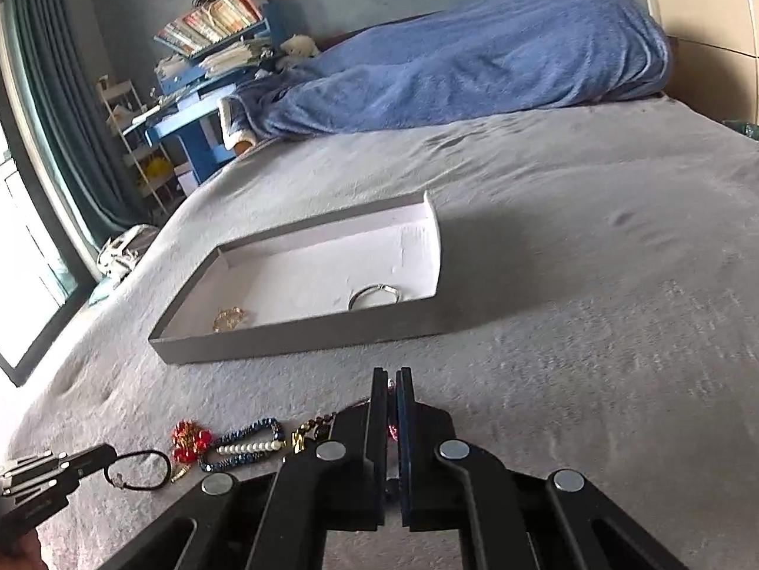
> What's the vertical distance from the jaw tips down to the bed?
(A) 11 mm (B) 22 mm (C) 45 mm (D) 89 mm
D
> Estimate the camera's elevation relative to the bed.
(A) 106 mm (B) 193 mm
B
